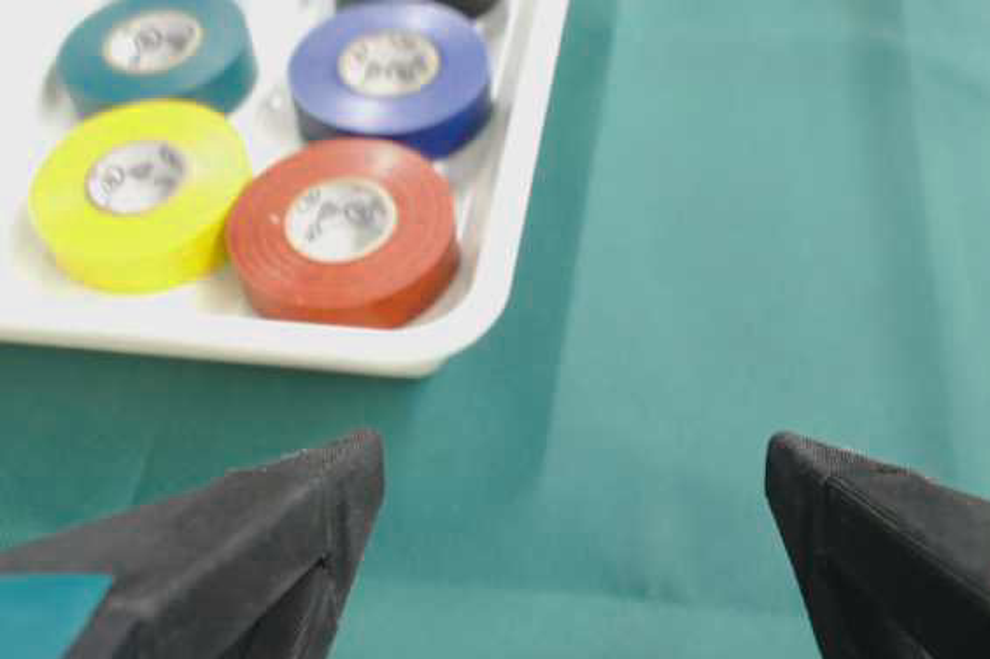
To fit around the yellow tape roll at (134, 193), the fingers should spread 0.072 m.
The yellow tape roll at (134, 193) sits 0.378 m from the camera.
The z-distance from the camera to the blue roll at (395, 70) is 0.410 m.
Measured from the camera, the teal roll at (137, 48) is 0.423 m away.
